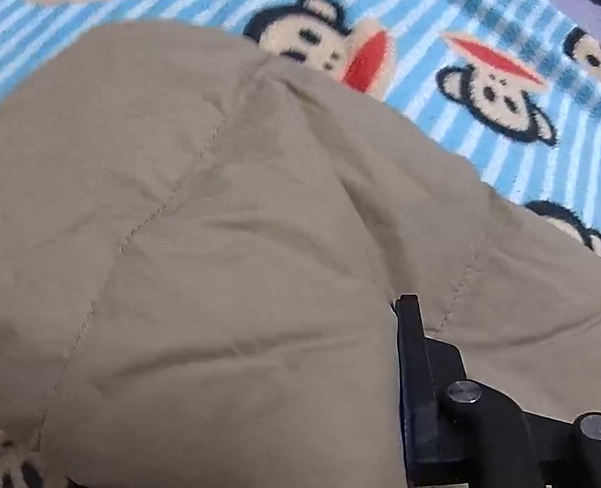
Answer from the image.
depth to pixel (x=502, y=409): 0.07 meters.
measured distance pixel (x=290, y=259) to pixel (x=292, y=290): 0.01 meters.
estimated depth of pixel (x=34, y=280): 0.09 meters.
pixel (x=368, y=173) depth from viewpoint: 0.13 meters.
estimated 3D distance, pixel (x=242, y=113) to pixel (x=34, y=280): 0.08 meters.
